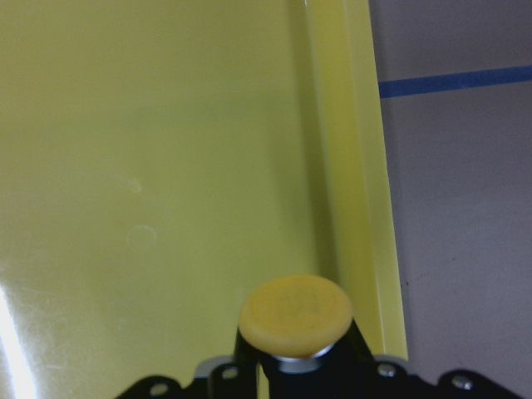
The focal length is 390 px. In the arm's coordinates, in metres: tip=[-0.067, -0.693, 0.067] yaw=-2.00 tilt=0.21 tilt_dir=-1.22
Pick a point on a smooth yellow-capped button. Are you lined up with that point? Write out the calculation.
Smooth yellow-capped button: pixel (296, 315)
Where the gripper would land: (296, 338)
Error right in the image ≈ -0.004 m
Error up in the image ≈ 0.016 m
Image right, in the arm's axes = (cos(yaw), sin(yaw)) = (cos(-2.00), sin(-2.00)) = (-0.416, -0.909)
Image up, in the arm's axes = (-sin(yaw), cos(yaw)) = (0.909, -0.416)
Move = error right × image right + error up × image up = -0.004 × (-0.416, -0.909) + 0.016 × (0.909, -0.416) = (0.016, -0.003) m
Goal = tip + move = (-0.067, -0.693) + (0.016, -0.003) = (-0.051, -0.696) m
Distance to move = √(0.016² + (-0.003)²) = 0.016 m
Lined up (within 0.02 m)? 0.016 < 0.02, so yes
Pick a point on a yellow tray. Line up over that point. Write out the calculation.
Yellow tray: pixel (193, 158)
Where the gripper would land: (296, 338)
Error right in the image ≈ -0.043 m
Error up in the image ≈ 0.084 m
Image right, in the arm's axes = (cos(yaw), sin(yaw)) = (cos(-2.00), sin(-2.00)) = (-0.416, -0.909)
Image up, in the arm's axes = (-sin(yaw), cos(yaw)) = (0.909, -0.416)
Move = error right × image right + error up × image up = -0.043 × (-0.416, -0.909) + 0.084 × (0.909, -0.416) = (0.094, 0.004) m
Goal = tip + move = (-0.067, -0.693) + (0.094, 0.004) = (0.027, -0.689) m
Distance to move = √(0.094² + 0.004²) = 0.094 m
Lined up before the move (within 0.02 m)? 0.094 ≥ 0.02, so no
